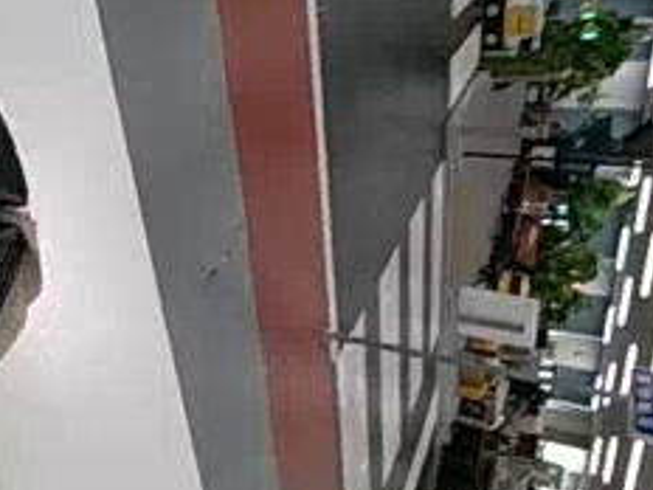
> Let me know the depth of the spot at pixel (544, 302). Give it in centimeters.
Approx. 1063.5 cm.
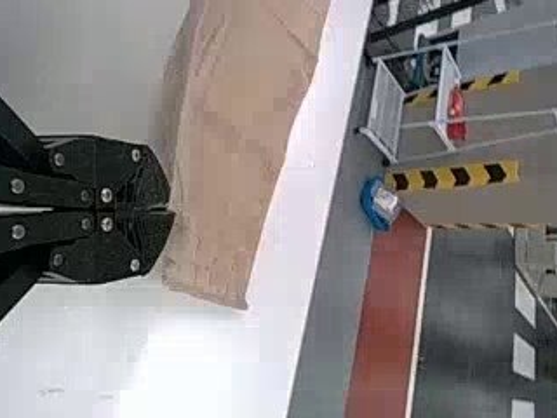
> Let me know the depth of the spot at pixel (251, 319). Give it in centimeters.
Approx. 48.5 cm.
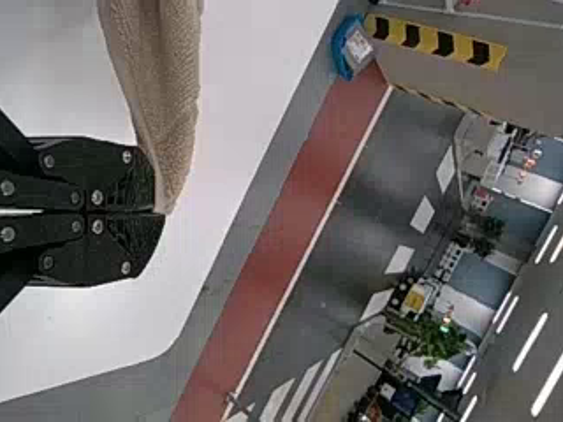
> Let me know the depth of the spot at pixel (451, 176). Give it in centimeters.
Approx. 792.6 cm.
